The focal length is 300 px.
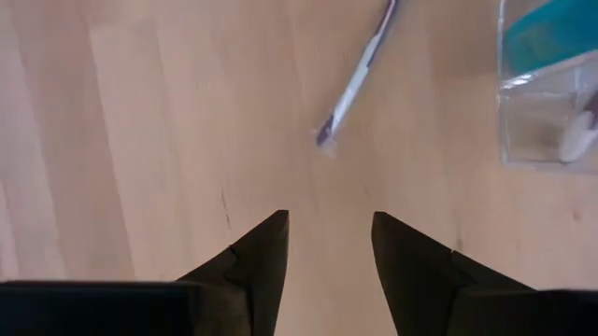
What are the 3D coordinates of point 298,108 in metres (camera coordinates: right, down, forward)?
(-0.002, -0.046, 0.220)

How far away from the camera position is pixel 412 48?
21.9 centimetres

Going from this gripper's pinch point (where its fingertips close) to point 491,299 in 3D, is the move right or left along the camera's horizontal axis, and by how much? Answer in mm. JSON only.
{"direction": "right", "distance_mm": 21}

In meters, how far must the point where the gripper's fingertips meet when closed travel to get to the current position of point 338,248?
0.12

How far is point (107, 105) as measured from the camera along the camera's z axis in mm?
218

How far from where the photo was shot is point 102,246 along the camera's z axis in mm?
224

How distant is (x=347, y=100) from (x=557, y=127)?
6.30 inches

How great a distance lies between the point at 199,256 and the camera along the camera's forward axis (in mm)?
226

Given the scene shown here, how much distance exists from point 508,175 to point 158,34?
27.9cm

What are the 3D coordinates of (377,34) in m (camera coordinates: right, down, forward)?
(0.055, -0.100, 0.218)

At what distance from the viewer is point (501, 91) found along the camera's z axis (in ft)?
0.73

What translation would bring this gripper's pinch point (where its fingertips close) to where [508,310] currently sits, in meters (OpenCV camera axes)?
(0.021, 0.002, -0.064)

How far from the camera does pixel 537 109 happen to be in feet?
0.73

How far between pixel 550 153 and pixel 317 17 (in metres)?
0.20

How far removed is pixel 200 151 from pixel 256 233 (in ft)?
0.51

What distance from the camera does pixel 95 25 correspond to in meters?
0.21

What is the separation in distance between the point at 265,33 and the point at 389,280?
190mm

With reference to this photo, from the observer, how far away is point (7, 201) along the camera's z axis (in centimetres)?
22.1

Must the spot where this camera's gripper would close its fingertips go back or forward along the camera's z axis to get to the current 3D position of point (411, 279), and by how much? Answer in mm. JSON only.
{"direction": "back", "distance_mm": 34}

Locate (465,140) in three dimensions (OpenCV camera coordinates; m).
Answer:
(0.122, -0.023, 0.224)

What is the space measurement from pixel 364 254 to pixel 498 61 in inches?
6.85

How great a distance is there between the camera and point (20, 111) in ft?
0.71
